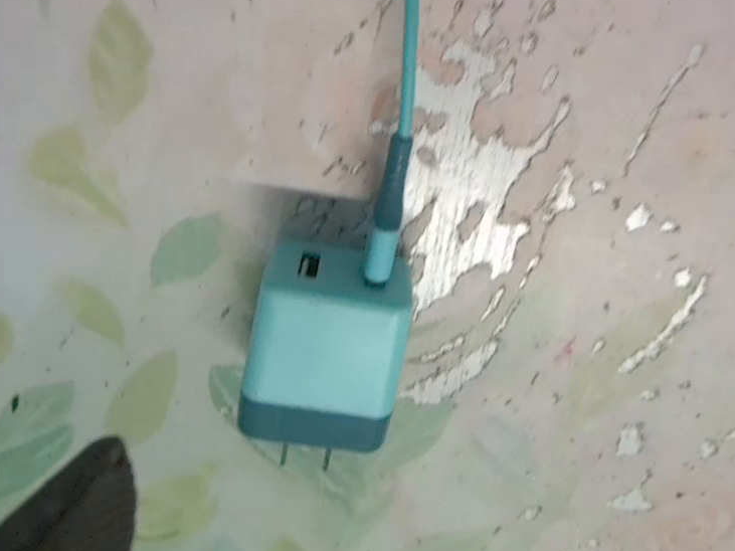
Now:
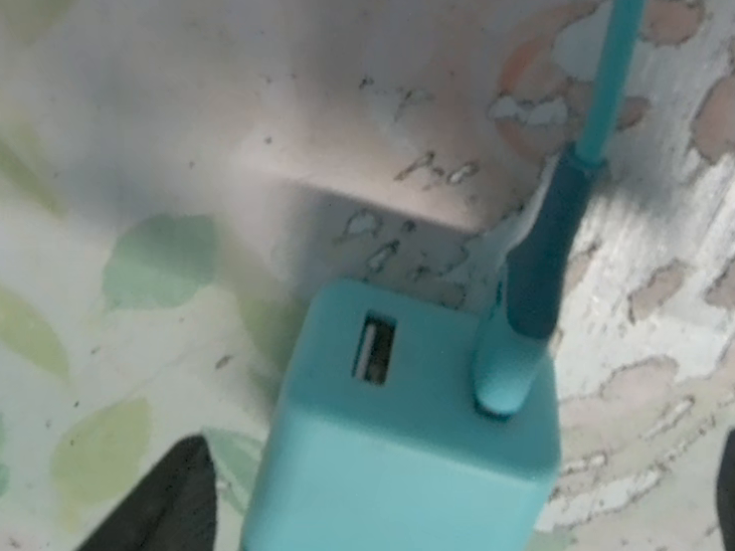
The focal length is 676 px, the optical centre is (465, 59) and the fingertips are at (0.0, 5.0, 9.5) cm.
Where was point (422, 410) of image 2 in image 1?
[337, 286]
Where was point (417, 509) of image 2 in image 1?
[342, 340]
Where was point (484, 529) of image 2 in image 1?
[376, 350]
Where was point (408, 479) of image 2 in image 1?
[332, 324]
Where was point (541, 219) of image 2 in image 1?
[387, 165]
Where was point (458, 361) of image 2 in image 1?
[355, 265]
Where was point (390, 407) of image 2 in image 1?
[319, 285]
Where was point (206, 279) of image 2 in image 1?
[215, 255]
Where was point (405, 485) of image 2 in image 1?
[331, 328]
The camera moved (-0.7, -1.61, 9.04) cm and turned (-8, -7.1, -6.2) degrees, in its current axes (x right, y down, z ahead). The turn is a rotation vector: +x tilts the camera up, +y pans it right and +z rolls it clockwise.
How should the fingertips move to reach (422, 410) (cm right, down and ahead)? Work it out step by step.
In image 1: (337, 286)
Lens distortion: small
Without the rotation = (337, 286) rotated by (8, 7.1, 6.2) degrees = (408, 172)
Disparity in y = 172 − 410 = -238 px
Pixels from centre = 172 − 59 = 113 px
Depth = (focal length × move down − pixels from centre × move ahead) ÷ disparity = (676 × (-1.61) − 113 × 9.04) ÷ (-238) = (-1088.36 − 1021.52) ÷ (-238) = -2109.88 ÷ (-238) = 8.9 cm
Right of the camera ≈ -0.6 cm
Down from the camera ≈ 4.3 cm
From the fingertips = (right, down, depth) − fingertips = (-0.6, 4.3, 8.9) − (0.0, 5.0, 9.5) = (-0.6, -0.7, -0.6) cm
Would closing now pinch that exact spot? yes
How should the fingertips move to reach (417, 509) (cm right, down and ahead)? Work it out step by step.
In image 1: (342, 340)
Lens distortion: small
Without the rotation = (342, 340) rotated by (8, 7.1, 6.2) degrees = (408, 222)
Disparity in y = 222 − 509 = -287 px
Pixels from centre = 222 − 59 = 163 px
Depth = (focal length × move down − pixels from centre × move ahead) ÷ disparity = (676 × (-1.61) − 163 × 9.04) ÷ (-287) = (-1088.36 − 1473.52) ÷ (-287) = -2561.88 ÷ (-287) = 8.9 cm
Right of the camera ≈ -0.6 cm
Down from the camera ≈ 5.5 cm
From the fingertips = (right, down, depth) − fingertips = (-0.6, 5.5, 8.9) − (0.0, 5.0, 9.5) = (-0.6, 0.5, -0.6) cm
Would closing now pinch that exact spot? yes
